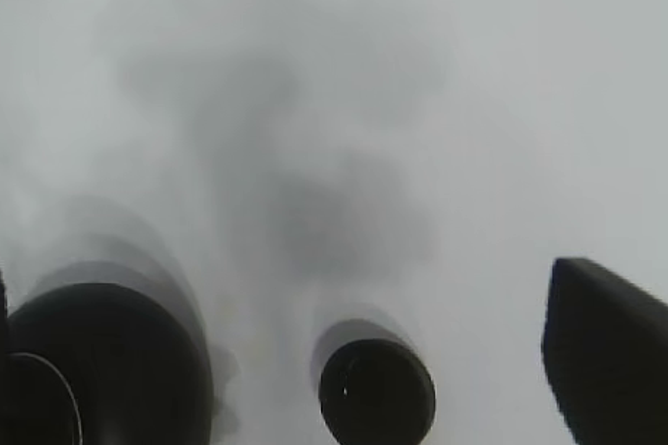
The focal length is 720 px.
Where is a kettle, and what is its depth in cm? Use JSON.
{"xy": [106, 389], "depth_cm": 31.8}
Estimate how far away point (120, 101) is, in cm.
44.1
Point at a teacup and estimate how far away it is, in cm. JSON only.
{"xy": [376, 398], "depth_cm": 33.2}
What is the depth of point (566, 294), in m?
0.112
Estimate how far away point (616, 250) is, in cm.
31.6
